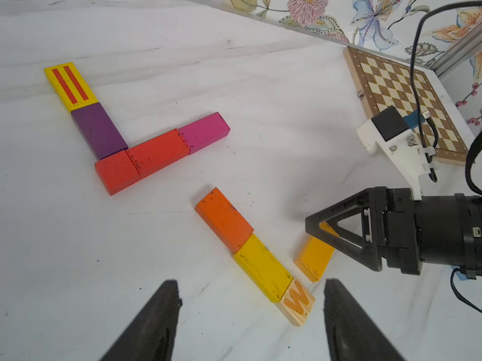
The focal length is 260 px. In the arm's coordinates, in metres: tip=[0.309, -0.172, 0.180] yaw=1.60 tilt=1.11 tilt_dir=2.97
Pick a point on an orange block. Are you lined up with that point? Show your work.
Orange block: pixel (215, 209)
Going straight down, the gripper lands at: (178, 320)
Gap right in the image ≈ 0.021 m
Gap up in the image ≈ 0.091 m
Image right, in the arm's axes = (cos(yaw), sin(yaw)) = (cos(1.60), sin(1.60)) = (-0.029, 1.000)
Image up, in the arm's axes = (-sin(yaw), cos(yaw)) = (-1.000, -0.029)
Move = gap right × image right + gap up × image up = 0.021 × (-0.029, 1.000) + 0.091 × (-1.000, -0.029) = (-0.092, 0.018) m
New position = tip + move = (0.309, -0.172) + (-0.092, 0.018) = (0.217, -0.154) m
Length of the move = √((-0.092)² + 0.018²) = 0.094 m
Lined up (within 0.02 m)? 0.094 ≥ 0.02, so no
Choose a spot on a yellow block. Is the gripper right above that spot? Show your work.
Yellow block: pixel (254, 258)
Going straight down, the gripper lands at: (178, 320)
Gap right in the image ≈ 0.065 m
Gap up in the image ≈ 0.051 m
Image right, in the arm's axes = (cos(yaw), sin(yaw)) = (cos(1.60), sin(1.60)) = (-0.029, 1.000)
Image up, in the arm's axes = (-sin(yaw), cos(yaw)) = (-1.000, -0.029)
Move = gap right × image right + gap up × image up = 0.065 × (-0.029, 1.000) + 0.051 × (-1.000, -0.029) = (-0.053, 0.064) m
New position = tip + move = (0.309, -0.172) + (-0.053, 0.064) = (0.256, -0.108) m
Length of the move = √((-0.053)² + 0.064²) = 0.083 m
Lined up (within 0.02 m)? 0.083 ≥ 0.02, so no
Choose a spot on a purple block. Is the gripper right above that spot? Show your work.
Purple block: pixel (96, 127)
Going straight down, the gripper lands at: (178, 320)
Gap right in the image ≈ -0.109 m
Gap up in the image ≈ 0.154 m
Image right, in the arm's axes = (cos(yaw), sin(yaw)) = (cos(1.60), sin(1.60)) = (-0.029, 1.000)
Image up, in the arm's axes = (-sin(yaw), cos(yaw)) = (-1.000, -0.029)
Move = gap right × image right + gap up × image up = -0.109 × (-0.029, 1.000) + 0.154 × (-1.000, -0.029) = (-0.151, -0.113) m
New position = tip + move = (0.309, -0.172) + (-0.151, -0.113) = (0.158, -0.285) m
Length of the move = √((-0.151)² + (-0.113)²) = 0.189 m
Lined up (within 0.02 m)? 0.189 ≥ 0.02, so no
